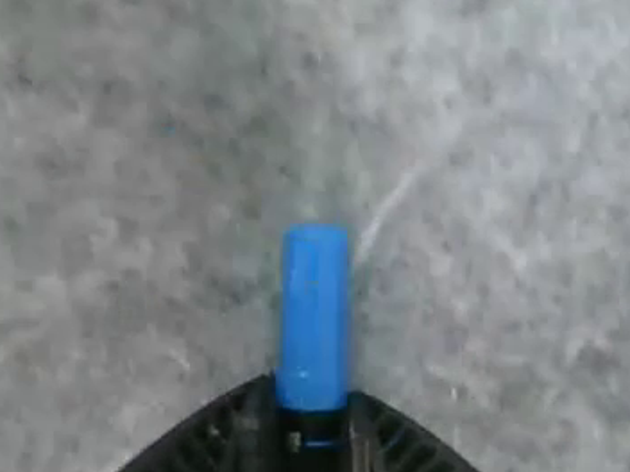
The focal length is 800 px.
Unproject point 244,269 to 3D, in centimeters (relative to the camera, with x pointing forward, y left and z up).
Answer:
(12.0, 1.0, -0.5)

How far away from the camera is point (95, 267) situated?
12.0cm

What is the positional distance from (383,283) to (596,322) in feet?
0.111

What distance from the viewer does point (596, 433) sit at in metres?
0.123

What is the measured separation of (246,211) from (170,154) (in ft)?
0.044

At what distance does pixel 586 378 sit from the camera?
0.122 m

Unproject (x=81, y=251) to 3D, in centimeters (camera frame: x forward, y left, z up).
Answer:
(12.0, 3.4, -0.2)

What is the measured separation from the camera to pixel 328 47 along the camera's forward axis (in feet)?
0.387

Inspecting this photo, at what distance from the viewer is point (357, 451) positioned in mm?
110

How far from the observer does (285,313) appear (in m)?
0.118

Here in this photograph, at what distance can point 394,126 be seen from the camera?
0.119 metres

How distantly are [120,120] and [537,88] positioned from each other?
6.1 centimetres

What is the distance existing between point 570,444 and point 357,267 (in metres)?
0.044

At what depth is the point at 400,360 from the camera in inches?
4.77

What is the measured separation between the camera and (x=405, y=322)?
121 mm

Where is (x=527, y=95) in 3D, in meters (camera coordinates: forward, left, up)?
(0.121, -0.032, 0.021)

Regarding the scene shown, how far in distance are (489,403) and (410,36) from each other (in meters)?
0.056

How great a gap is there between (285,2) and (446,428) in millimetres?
68
